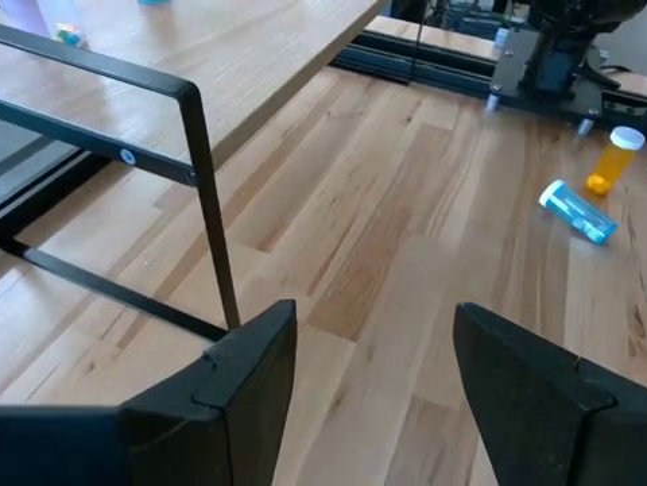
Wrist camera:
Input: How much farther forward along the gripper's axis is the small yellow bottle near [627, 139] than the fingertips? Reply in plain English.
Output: Approximately 289 mm.
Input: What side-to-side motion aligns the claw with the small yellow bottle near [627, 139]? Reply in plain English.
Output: Roughly 235 mm right.
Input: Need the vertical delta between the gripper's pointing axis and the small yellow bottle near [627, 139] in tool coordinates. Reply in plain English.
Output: The small yellow bottle near [627, 139] is 14 mm up.
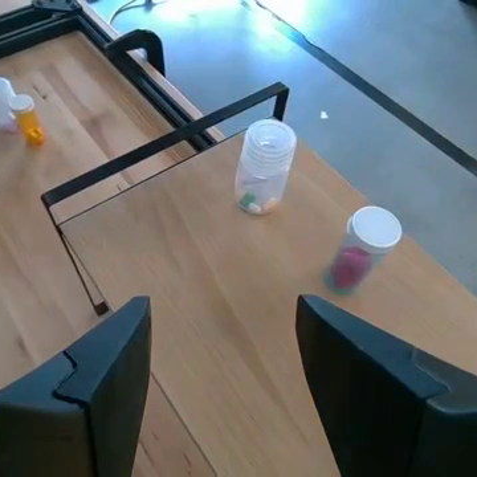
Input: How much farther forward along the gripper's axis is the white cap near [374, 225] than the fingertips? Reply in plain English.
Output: Approximately 122 mm.
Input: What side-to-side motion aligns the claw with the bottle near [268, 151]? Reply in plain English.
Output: Roughly 36 mm right.
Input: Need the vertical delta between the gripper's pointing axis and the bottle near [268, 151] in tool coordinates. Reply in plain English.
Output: The bottle near [268, 151] is 13 mm up.
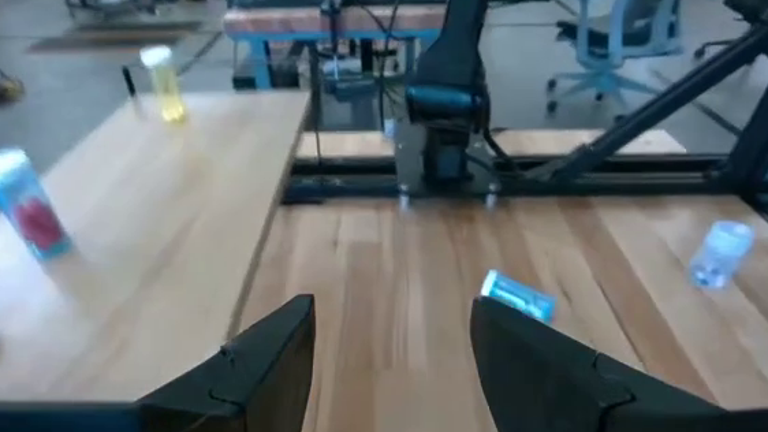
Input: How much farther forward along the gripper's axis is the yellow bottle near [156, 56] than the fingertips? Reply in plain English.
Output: Approximately 326 mm.
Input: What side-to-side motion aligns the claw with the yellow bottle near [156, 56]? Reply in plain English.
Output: Roughly 193 mm left.
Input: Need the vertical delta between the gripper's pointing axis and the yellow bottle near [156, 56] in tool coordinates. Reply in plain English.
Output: The yellow bottle near [156, 56] is 75 mm up.
